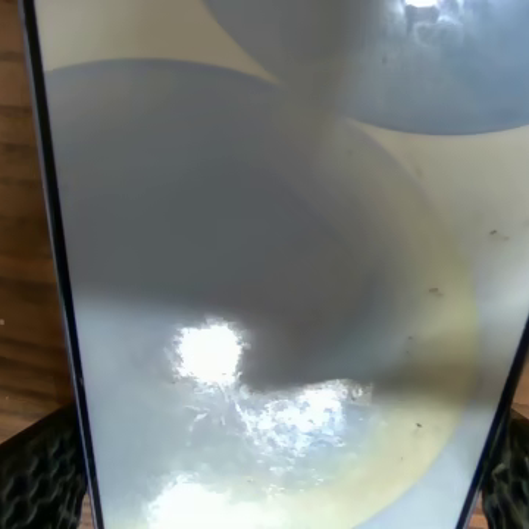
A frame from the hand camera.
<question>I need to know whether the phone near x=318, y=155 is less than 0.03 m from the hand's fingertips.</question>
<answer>No.</answer>
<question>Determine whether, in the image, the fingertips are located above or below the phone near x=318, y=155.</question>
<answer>Below.</answer>
